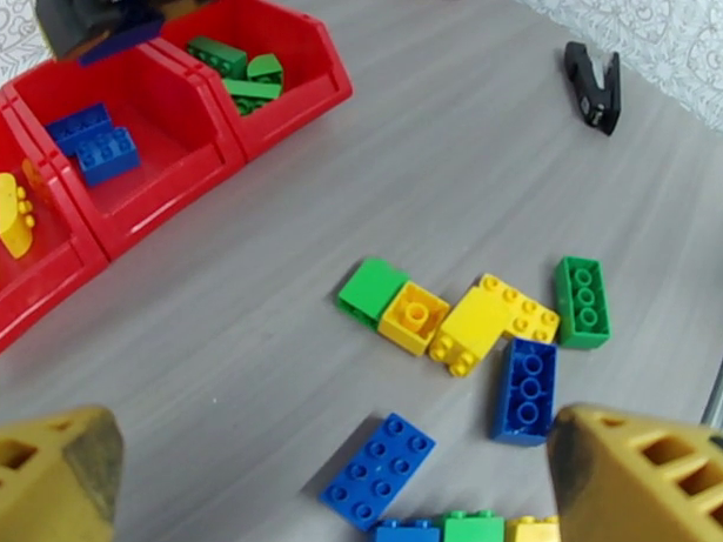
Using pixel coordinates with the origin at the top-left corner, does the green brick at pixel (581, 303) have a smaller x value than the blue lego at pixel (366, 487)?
No.

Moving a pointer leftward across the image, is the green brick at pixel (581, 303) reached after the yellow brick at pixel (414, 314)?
No.

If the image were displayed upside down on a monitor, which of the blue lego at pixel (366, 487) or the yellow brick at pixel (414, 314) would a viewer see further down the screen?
The yellow brick.

